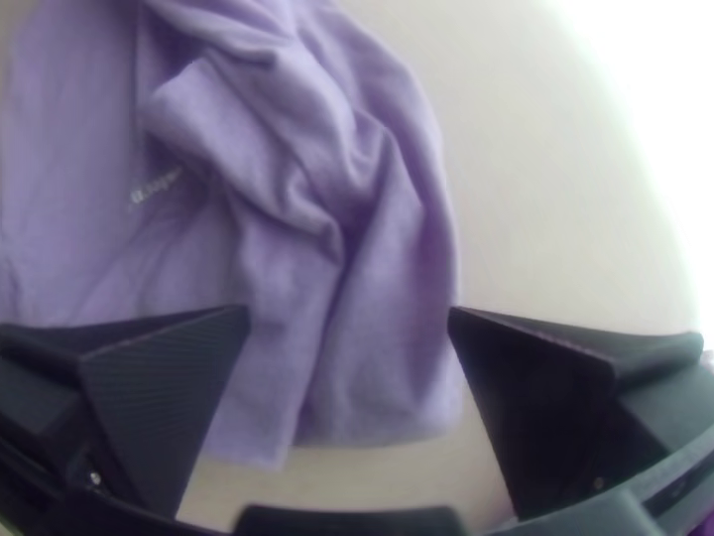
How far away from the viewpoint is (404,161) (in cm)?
12.0

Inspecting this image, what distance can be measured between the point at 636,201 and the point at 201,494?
14.86 inches

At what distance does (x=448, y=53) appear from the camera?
0.175m

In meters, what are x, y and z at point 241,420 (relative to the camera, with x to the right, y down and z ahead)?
(-0.046, 0.063, 0.123)

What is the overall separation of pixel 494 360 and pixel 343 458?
13.2 cm

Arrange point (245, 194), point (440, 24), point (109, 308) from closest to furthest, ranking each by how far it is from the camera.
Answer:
point (245, 194), point (109, 308), point (440, 24)

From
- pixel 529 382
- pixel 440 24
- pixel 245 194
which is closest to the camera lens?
pixel 529 382

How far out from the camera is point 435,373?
0.394ft

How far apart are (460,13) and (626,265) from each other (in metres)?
0.224

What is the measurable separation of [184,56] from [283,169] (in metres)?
0.090

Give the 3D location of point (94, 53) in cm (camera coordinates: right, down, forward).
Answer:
(-17.2, -13.3, 13.8)

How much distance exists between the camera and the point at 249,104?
0.353 ft

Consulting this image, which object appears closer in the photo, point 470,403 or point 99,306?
point 99,306

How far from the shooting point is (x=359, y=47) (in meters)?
0.127

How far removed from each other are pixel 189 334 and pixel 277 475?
0.468 ft

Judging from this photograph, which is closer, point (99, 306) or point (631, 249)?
point (99, 306)

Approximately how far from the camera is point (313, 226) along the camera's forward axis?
0.113 metres

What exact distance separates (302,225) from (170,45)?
12.5 centimetres

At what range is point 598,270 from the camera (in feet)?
0.651

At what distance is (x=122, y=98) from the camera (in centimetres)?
14.4

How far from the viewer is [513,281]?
0.609 ft

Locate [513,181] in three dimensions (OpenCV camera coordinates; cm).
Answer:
(9.4, -5.0, 18.4)

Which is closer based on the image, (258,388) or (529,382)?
(529,382)
